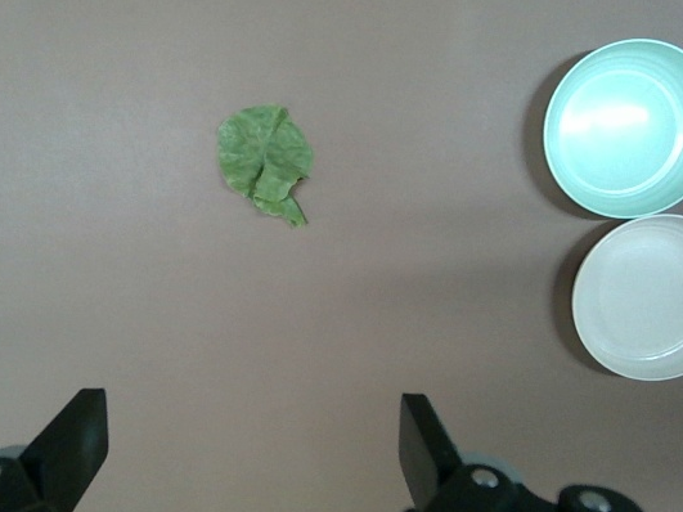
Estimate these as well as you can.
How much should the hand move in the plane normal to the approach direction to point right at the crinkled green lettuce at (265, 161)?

left 14 millimetres, then up 104 millimetres

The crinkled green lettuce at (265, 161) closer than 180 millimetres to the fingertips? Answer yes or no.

no

